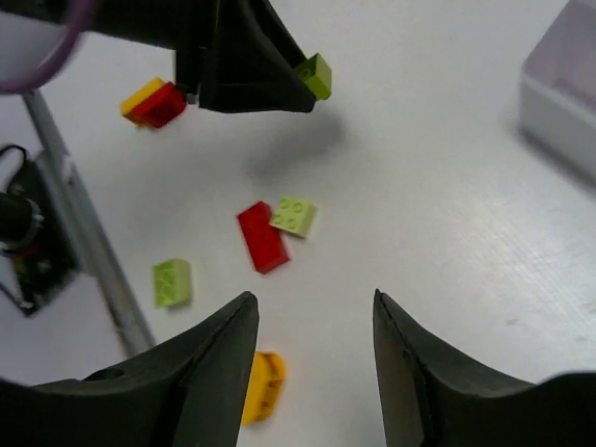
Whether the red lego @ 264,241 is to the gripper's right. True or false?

false

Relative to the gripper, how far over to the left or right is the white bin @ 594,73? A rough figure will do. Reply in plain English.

The arm's lateral step to align the jaws with the white bin @ 594,73 is 19 cm to the right.

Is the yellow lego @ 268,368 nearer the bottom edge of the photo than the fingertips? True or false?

True.

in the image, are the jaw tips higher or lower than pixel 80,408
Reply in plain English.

In the image, the jaw tips appear higher than pixel 80,408.

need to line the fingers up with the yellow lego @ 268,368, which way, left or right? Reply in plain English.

In this image, the yellow lego @ 268,368 sits on the gripper's left.

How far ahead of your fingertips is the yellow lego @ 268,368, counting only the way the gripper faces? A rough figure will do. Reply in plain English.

In the gripper's forward direction, the gap from the tips to the yellow lego @ 268,368 measures 6 cm.

